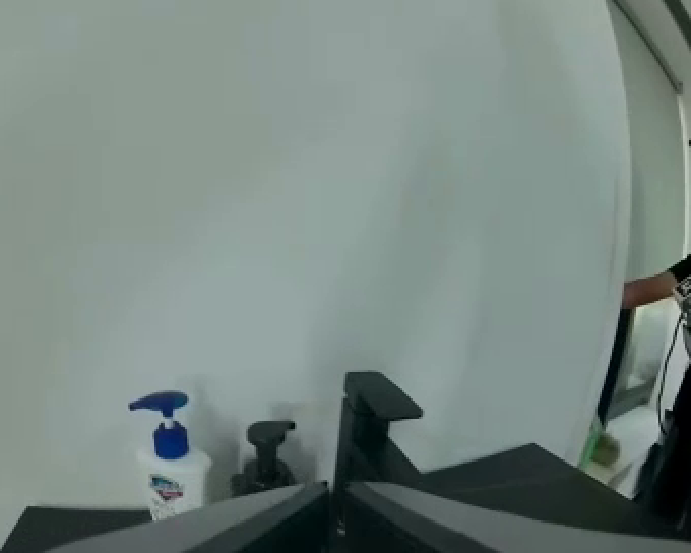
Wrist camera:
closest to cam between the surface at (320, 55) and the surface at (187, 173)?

surface at (187, 173)

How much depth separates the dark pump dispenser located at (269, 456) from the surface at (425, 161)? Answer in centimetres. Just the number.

13.2

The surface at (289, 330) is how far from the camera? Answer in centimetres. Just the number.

31.3

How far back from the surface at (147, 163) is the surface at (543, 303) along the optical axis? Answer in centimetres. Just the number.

20.8

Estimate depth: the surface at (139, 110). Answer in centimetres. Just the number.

24.9

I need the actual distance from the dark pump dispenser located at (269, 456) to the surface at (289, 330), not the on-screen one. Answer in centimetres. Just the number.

12.8

